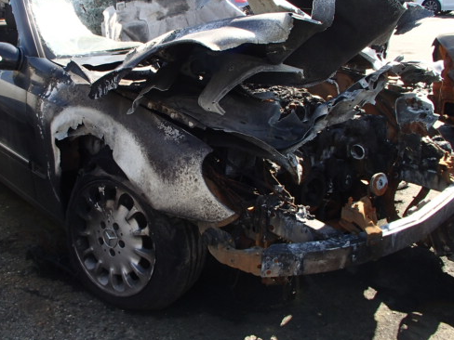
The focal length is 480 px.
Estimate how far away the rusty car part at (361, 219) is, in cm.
162.8
